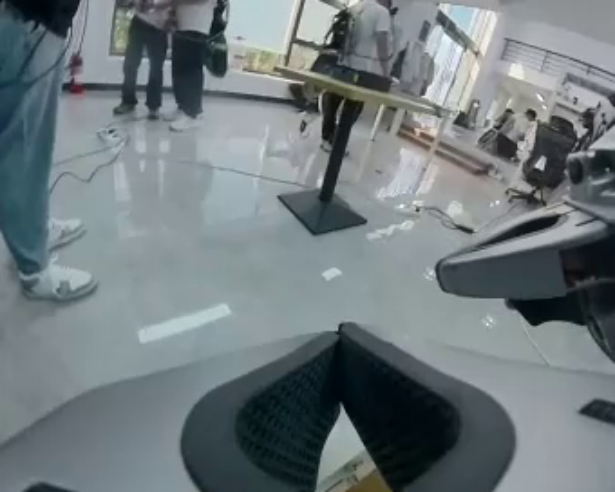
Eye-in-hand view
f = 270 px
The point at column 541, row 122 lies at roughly 2.211 m from the camera.
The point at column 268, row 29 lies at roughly 3.175 m from the camera.
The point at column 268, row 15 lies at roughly 3.023 m from the camera.
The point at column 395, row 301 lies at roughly 1.086 m from the camera.
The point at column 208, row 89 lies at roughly 3.165 m from the camera.
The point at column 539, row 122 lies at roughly 2.227 m from the camera.
